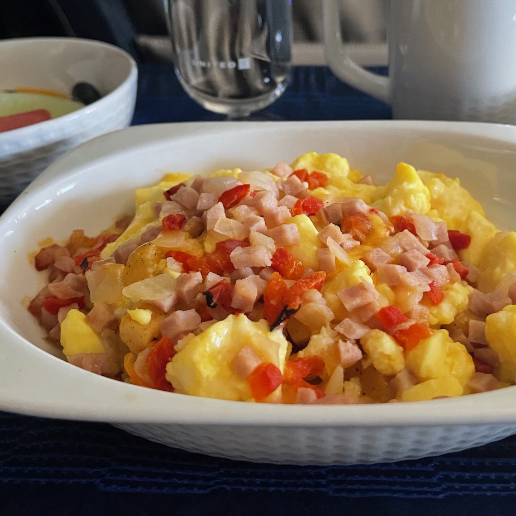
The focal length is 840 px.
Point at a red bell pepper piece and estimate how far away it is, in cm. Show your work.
Position in the image: (160, 363)
Edges: (158, 388), (162, 337)
Apparent size = √((162 − 158)² + (388 − 337)²) = 51 px
True size ≈ 1.5 cm
Depth = focal length × true size ÷ apparent size = 840 × 1.5 ÷ 51 = 24.7 cm
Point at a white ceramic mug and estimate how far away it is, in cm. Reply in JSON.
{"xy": [452, 15], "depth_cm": 32.7}
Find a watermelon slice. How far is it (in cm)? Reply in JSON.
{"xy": [14, 120], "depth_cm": 33.4}
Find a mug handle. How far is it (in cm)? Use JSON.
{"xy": [333, 23], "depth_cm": 37.2}
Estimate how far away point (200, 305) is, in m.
0.247
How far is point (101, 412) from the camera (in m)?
0.208
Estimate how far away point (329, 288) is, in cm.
25.0
